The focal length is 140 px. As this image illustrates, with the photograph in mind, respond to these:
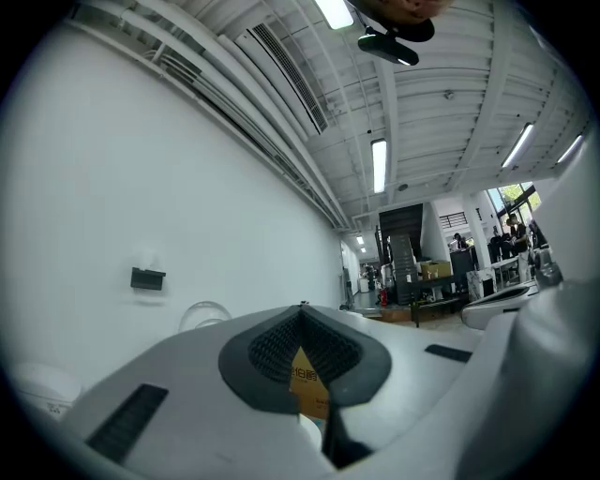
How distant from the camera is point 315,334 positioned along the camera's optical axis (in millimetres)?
86

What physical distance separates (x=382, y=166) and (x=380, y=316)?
113.12 inches

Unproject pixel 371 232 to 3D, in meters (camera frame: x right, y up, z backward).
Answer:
(2.293, 0.146, -4.148)

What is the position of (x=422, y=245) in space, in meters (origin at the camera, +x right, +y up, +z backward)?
(3.731, -0.230, -3.463)

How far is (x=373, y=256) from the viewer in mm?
4398

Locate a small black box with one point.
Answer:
(147, 277)

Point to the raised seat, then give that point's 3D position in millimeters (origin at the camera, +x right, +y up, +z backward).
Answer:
(200,315), at (-500, -396, -576)

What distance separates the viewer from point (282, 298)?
1458mm

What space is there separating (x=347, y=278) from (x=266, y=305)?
3.10 metres

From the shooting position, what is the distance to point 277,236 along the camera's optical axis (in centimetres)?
163.4

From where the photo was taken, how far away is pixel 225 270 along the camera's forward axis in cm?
95.4

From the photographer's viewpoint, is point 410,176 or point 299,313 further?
point 410,176

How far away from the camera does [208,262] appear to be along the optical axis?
85.5 cm

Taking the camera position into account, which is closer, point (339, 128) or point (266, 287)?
point (266, 287)

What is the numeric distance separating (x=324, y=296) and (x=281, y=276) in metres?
1.38

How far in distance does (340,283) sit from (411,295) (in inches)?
71.58

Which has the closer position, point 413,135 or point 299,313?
point 299,313

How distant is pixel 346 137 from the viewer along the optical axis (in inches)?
67.50

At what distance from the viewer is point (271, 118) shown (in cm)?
114.8
